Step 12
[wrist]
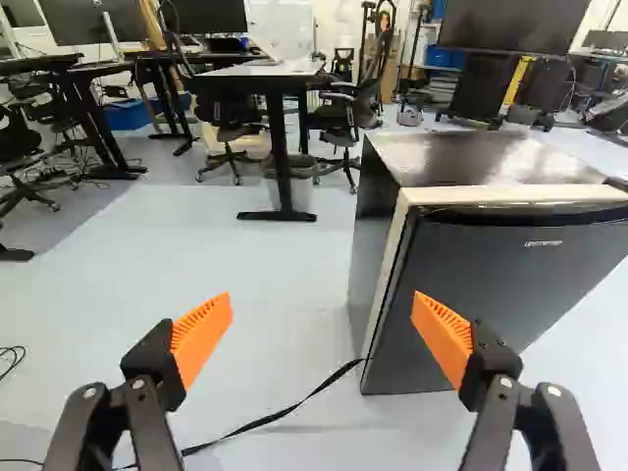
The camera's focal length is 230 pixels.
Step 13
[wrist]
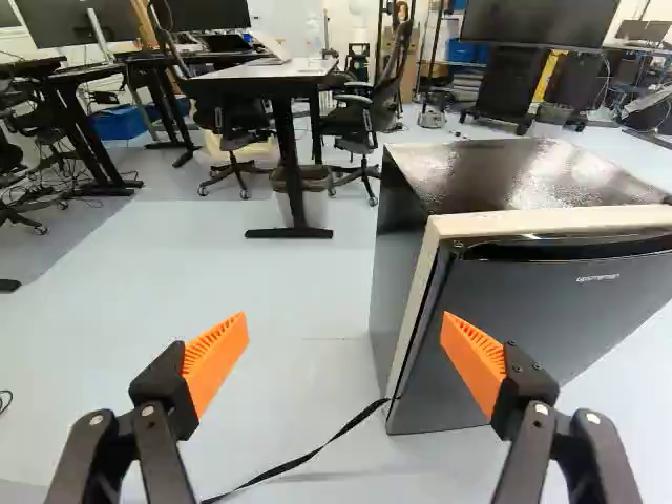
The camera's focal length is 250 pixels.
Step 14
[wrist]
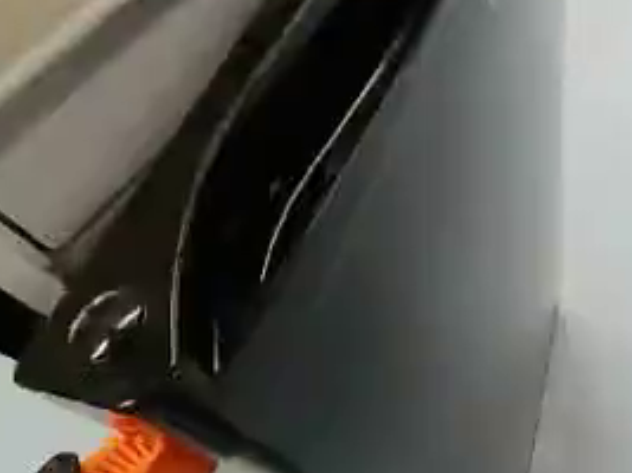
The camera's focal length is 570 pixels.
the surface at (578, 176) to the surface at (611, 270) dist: 23 cm.
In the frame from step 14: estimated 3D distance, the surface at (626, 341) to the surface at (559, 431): 19 cm.
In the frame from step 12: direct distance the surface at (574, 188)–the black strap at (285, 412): 100 cm.
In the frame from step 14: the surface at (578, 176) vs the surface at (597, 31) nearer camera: The surface at (578, 176).
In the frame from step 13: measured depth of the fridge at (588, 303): 40 cm.
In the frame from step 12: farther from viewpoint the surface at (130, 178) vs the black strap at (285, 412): The surface at (130, 178).
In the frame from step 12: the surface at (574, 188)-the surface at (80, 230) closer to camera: The surface at (574, 188).
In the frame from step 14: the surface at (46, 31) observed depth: 22 cm.
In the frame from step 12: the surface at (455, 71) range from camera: 411 cm.
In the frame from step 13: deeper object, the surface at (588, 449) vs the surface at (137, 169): The surface at (137, 169).
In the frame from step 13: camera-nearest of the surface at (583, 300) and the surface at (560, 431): The surface at (560, 431).
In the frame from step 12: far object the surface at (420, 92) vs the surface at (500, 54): The surface at (420, 92).
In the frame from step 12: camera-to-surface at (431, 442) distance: 76 cm.
